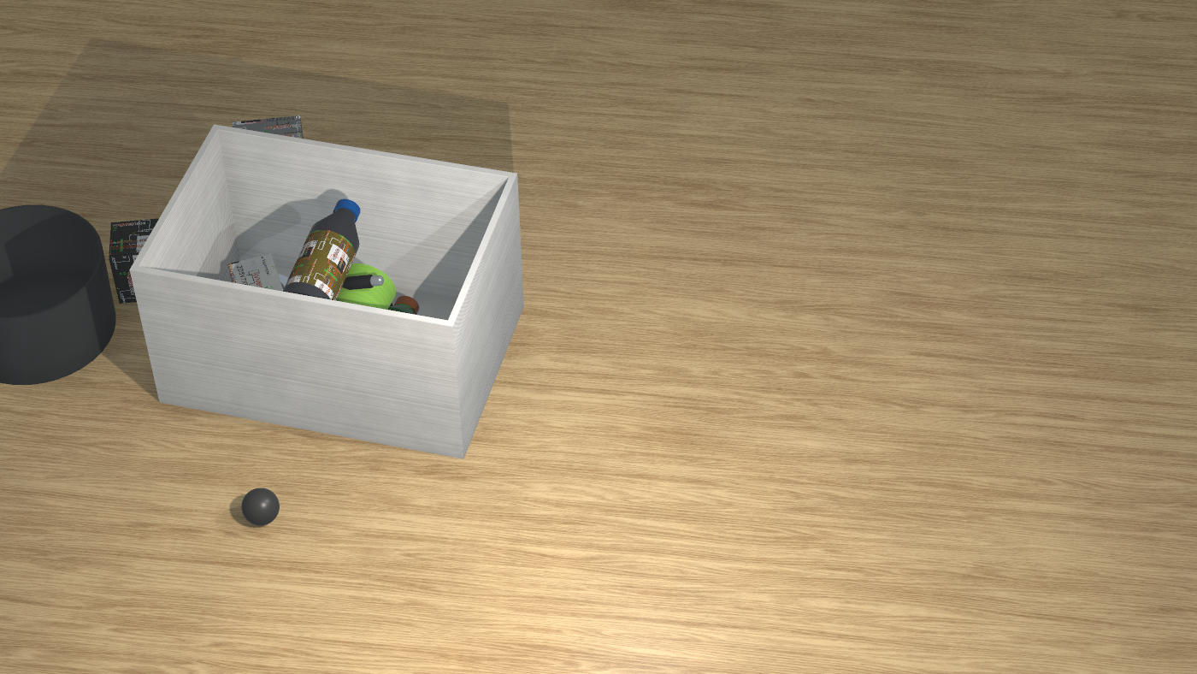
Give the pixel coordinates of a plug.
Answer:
[362,281]

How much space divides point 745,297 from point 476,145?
45.5 centimetres

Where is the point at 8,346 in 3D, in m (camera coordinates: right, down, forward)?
(-0.698, 0.012, 2.612)

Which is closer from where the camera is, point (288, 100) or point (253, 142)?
point (253, 142)

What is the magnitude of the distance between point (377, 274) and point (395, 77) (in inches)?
21.76

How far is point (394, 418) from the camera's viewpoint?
255.0 centimetres

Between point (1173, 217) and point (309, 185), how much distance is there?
43.54 inches

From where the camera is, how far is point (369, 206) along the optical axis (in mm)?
2679

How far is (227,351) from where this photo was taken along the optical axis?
2541 mm

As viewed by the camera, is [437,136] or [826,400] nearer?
[826,400]

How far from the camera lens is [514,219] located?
261.4 centimetres

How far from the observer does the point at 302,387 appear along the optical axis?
8.375 feet

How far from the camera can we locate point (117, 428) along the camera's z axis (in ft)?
8.563

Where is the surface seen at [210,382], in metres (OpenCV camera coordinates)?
(-0.455, 0.054, 2.588)

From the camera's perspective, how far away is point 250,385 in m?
2.573

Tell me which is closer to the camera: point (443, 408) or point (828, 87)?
point (443, 408)

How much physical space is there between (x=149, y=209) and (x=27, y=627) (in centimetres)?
67.8

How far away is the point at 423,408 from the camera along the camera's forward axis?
2.524 m
